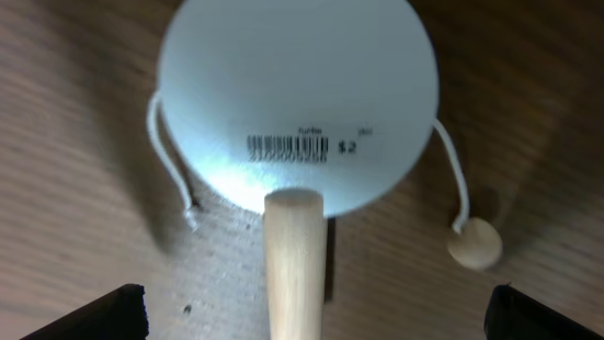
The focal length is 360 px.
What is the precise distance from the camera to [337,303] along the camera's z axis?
11.2 cm

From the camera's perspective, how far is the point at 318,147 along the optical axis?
0.067m

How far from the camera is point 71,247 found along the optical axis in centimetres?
10.6

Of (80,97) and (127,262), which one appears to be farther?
(127,262)

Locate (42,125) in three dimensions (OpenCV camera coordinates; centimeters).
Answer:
(-5.9, -1.0, 8.2)

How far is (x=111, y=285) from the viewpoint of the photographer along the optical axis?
4.56 inches

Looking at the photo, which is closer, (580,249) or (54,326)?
(54,326)

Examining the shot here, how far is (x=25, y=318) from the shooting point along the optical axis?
0.132m

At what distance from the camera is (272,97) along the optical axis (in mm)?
62

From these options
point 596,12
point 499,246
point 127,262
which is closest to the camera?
point 596,12

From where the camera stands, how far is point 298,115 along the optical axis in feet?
0.210

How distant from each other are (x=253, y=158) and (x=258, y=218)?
0.028m

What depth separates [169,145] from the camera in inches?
3.23

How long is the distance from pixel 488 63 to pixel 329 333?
100mm

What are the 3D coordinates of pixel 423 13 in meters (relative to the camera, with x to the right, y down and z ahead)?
(0.021, -0.027, 0.062)

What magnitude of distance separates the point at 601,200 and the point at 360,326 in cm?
7.8

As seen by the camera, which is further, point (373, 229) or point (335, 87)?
point (373, 229)

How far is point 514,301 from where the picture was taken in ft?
0.271

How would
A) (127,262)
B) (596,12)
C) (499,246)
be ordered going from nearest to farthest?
(596,12) < (499,246) < (127,262)

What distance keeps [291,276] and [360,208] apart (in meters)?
0.024

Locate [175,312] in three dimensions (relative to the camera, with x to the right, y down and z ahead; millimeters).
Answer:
(-43, 49, 122)

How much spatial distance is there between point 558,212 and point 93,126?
111 millimetres

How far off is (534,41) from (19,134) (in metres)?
0.110
